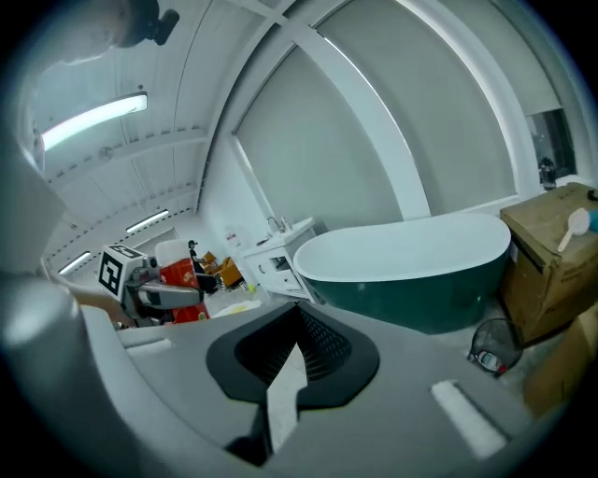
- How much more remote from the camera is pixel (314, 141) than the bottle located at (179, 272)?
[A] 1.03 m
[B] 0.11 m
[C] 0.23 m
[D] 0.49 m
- [A] 1.03 m
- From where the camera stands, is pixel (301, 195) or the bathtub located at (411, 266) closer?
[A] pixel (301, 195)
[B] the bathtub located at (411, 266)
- [B] the bathtub located at (411, 266)
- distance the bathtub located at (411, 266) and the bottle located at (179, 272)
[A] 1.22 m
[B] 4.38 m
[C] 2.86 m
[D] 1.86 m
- [A] 1.22 m
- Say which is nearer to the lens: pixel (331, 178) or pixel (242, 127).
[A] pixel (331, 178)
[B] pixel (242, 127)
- [A] pixel (331, 178)
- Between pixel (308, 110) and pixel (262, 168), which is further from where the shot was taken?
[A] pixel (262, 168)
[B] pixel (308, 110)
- [A] pixel (262, 168)
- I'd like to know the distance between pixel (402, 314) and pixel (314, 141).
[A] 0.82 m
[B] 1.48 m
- [B] 1.48 m
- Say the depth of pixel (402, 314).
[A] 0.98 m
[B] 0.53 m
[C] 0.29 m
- [B] 0.53 m
